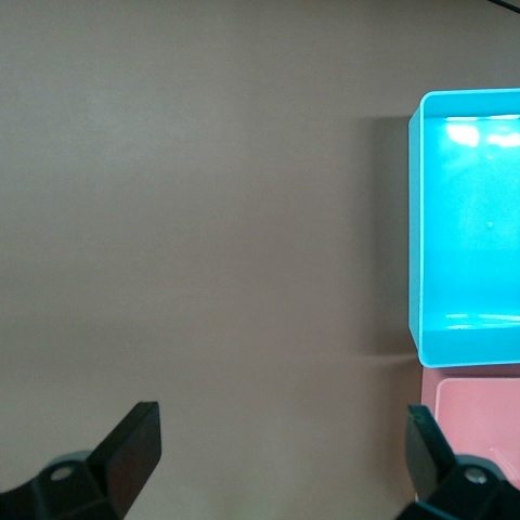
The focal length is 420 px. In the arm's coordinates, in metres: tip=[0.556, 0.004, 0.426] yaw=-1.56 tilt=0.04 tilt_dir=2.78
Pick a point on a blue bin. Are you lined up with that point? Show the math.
Blue bin: pixel (415, 218)
Spot straight below the gripper: (307, 259)
Gap right in the image ~ 0.134 m
Gap up in the image ~ 0.058 m
Image right, in the arm's axes = (cos(yaw), sin(yaw)) = (cos(-1.56), sin(-1.56)) = (0.011, -1.000)
Image up, in the arm's axes = (-sin(yaw), cos(yaw)) = (1.000, 0.011)
Move = gap right * image right + gap up * image up = 0.134 * (0.011, -1.000) + 0.058 * (1.000, 0.011) = (0.059, -0.133) m
New position = tip + move = (0.556, 0.004) + (0.059, -0.133) = (0.615, -0.129) m
Distance to move = sqrt(0.059**2 + (-0.133)**2) = 0.145 m
Lined up (within 0.02 m)? 0.145 >= 0.02, so no
